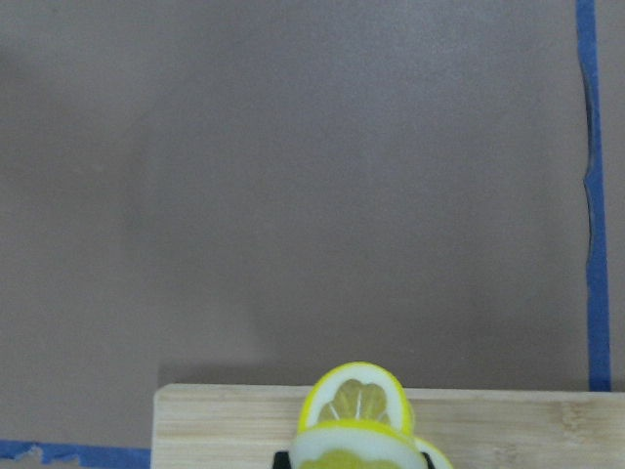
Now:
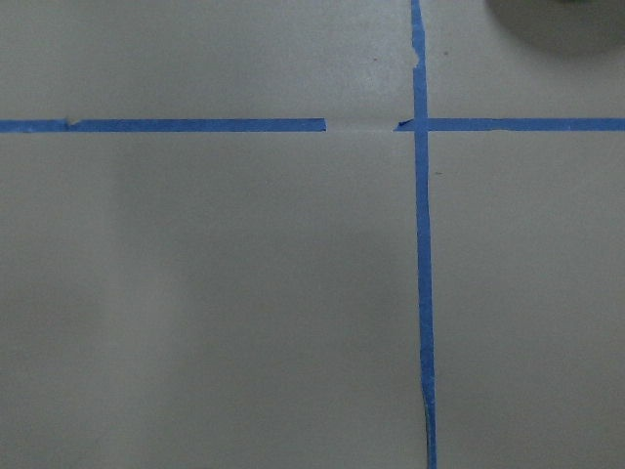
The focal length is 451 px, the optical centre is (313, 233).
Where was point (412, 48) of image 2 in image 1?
out of view
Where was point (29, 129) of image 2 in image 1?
out of view
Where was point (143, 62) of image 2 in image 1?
out of view
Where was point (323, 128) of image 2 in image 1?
out of view
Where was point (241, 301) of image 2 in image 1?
out of view
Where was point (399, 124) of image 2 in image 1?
out of view
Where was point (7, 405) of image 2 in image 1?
[33, 78]
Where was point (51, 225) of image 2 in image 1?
out of view
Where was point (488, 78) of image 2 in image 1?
out of view
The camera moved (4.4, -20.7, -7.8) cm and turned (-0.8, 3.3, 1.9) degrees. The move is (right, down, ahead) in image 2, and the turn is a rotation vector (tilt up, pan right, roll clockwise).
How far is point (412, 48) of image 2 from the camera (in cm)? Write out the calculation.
Same point in image 1: out of view, so can't triangulate
Depth ≈ 34.7 cm
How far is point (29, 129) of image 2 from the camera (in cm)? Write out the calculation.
Same point in image 1: out of view, so can't triangulate
Depth ≈ 34.0 cm
